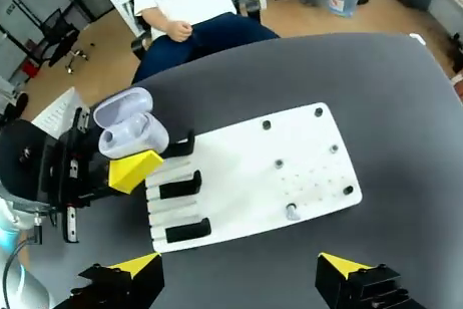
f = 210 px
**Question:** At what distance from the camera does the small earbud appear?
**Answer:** 24 centimetres.

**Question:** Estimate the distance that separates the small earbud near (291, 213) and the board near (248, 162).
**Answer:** 10 centimetres.

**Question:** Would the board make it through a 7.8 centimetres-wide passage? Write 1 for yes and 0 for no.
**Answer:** 0

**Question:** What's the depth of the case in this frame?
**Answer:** 12 centimetres.

